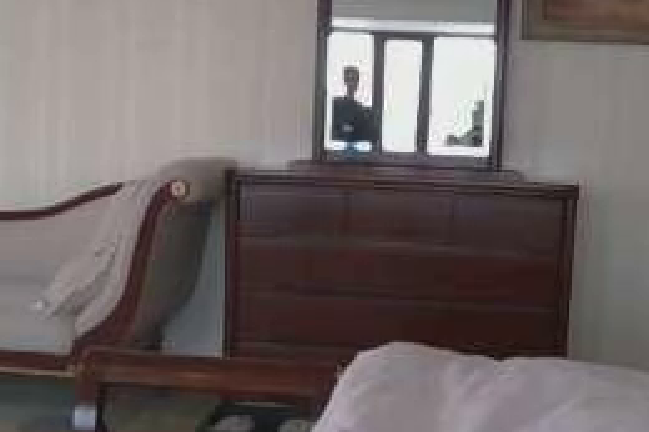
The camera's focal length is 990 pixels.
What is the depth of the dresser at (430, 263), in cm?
324.3
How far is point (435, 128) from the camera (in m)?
3.611
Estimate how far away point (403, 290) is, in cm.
324.1
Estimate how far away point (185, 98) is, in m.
3.663
